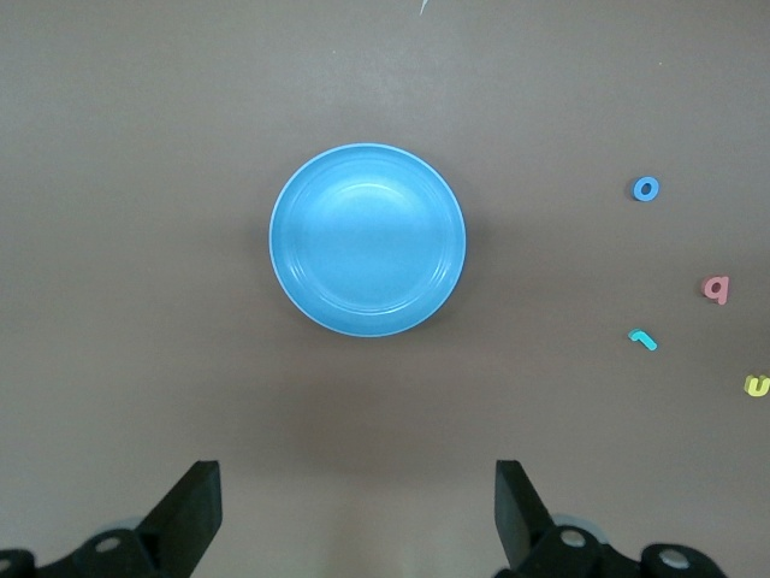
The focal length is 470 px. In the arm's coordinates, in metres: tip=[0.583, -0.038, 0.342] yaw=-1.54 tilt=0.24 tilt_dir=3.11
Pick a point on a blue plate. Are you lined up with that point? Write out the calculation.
Blue plate: at (367, 229)
Spot straight below the gripper: (383, 247)
Offset right in the picture ≈ -0.016 m
Offset up in the picture ≈ 0.020 m
Picture right, in the arm's axes = (cos(yaw), sin(yaw)) = (cos(-1.54), sin(-1.54)) = (0.031, -1.000)
Picture up, in the arm's axes = (-sin(yaw), cos(yaw)) = (1.000, 0.031)
Move = offset right * picture right + offset up * picture up = -0.016 * (0.031, -1.000) + 0.020 * (1.000, 0.031) = (0.020, 0.017) m
Target = tip + move = (0.583, -0.038) + (0.020, 0.017) = (0.603, -0.021) m
Distance to move = sqrt(0.020^2 + 0.017^2) = 0.026 m
Lined up (within 0.02 m)? 0.026 >= 0.02, so no
